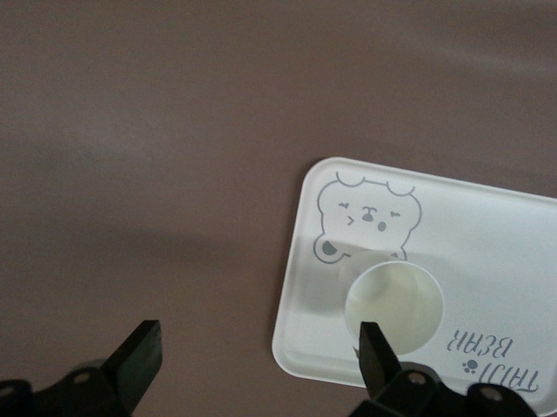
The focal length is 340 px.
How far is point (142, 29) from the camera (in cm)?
31.6
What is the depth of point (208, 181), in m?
0.330
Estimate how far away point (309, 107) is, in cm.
32.4
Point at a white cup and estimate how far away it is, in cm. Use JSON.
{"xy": [389, 291], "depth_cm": 33.0}
